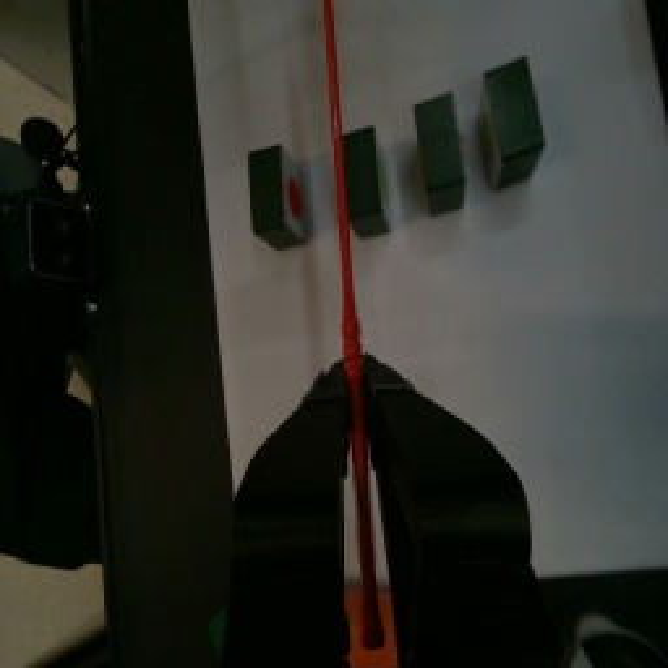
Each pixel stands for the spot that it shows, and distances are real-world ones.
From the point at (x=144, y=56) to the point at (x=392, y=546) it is 35.2 centimetres.
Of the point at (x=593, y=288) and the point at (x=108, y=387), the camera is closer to the point at (x=593, y=288).
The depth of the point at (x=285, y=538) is 7.0 centimetres.
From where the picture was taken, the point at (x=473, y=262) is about 24.9 centimetres away.
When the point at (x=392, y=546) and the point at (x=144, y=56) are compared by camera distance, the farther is the point at (x=144, y=56).
